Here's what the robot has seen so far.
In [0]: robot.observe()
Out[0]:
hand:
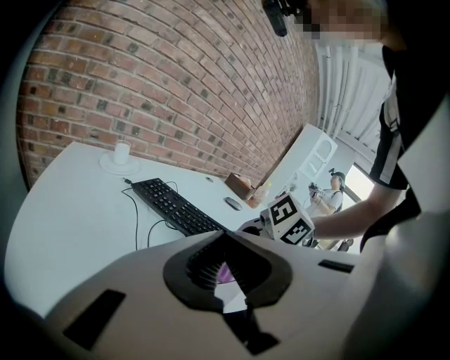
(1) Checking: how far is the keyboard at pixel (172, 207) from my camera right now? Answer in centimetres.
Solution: 29.4 cm.
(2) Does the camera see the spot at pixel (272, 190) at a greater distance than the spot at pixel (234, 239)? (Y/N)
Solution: Y.
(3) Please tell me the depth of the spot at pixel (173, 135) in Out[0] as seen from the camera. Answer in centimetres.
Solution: 47.4 cm.
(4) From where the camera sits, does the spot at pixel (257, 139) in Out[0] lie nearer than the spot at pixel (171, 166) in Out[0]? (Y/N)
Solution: N.
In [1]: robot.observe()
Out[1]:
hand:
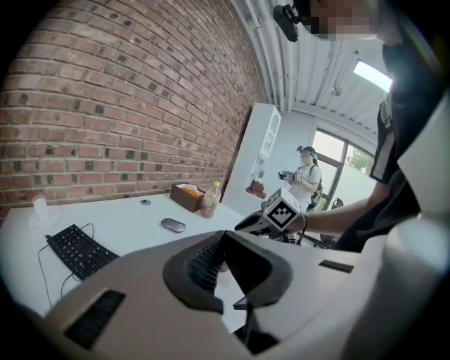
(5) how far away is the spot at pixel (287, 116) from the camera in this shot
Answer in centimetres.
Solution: 202.5 cm.
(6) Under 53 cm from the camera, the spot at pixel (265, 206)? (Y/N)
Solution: Y.
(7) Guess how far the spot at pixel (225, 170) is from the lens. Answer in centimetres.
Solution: 136.3 cm.
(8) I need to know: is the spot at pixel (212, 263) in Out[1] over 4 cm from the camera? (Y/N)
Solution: Y.
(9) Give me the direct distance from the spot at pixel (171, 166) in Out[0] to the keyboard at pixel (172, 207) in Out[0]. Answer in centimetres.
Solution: 31.8 cm.
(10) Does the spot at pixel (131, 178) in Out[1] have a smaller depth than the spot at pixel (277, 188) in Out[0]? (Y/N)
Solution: Y.
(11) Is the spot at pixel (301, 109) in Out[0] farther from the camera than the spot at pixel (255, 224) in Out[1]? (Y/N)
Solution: Y.
